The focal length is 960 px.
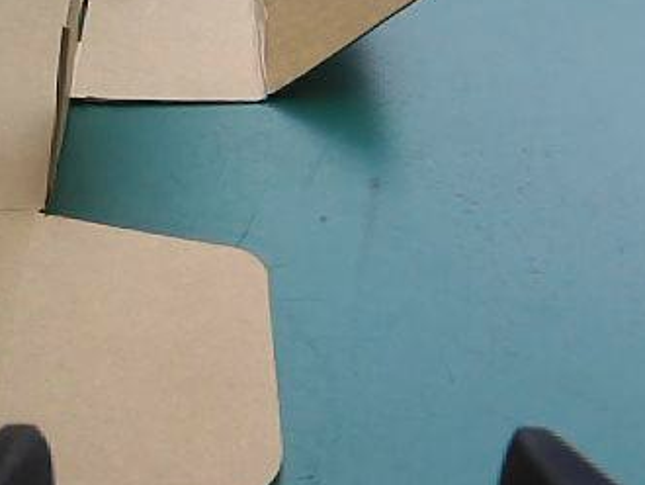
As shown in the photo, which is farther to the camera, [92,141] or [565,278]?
[92,141]

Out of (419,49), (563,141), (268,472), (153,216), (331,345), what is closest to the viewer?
(268,472)

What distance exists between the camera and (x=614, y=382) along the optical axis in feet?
1.20

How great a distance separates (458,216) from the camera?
436 millimetres

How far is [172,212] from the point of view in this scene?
42.4 centimetres

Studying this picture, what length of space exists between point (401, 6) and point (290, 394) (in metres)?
0.21

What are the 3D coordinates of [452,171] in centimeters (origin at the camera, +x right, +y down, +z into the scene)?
(6.1, -3.4, 46.4)

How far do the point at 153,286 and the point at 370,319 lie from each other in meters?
0.09

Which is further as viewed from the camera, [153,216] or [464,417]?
[153,216]

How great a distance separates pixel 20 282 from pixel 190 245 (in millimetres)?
72

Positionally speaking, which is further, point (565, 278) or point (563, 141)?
point (563, 141)

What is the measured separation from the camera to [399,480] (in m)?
0.32

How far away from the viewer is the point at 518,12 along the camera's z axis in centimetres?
59.7

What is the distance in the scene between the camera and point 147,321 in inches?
14.55

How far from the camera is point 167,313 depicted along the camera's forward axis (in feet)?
1.23

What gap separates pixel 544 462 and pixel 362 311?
10.83 inches

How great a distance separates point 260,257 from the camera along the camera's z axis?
0.41 metres

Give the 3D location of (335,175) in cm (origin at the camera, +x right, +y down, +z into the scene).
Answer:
(0.6, -3.2, 45.4)

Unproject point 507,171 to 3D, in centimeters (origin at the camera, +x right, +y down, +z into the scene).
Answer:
(8.7, -3.4, 46.5)

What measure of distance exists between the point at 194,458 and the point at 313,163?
181 millimetres

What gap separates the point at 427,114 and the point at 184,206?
14.5cm

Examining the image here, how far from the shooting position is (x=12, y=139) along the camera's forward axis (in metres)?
0.46

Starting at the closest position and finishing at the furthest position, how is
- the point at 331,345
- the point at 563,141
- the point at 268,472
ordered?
the point at 268,472
the point at 331,345
the point at 563,141
